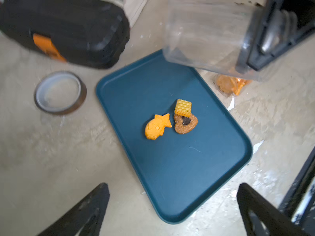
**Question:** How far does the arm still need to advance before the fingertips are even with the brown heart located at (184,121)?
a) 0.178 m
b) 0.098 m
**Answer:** a) 0.178 m

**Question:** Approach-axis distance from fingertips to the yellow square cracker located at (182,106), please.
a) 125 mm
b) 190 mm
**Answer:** b) 190 mm

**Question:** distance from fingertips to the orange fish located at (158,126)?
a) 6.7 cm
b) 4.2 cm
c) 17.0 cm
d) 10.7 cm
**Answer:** c) 17.0 cm

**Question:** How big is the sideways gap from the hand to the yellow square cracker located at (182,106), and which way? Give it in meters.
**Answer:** right: 0.020 m

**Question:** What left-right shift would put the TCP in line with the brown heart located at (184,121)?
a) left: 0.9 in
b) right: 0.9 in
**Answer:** b) right: 0.9 in

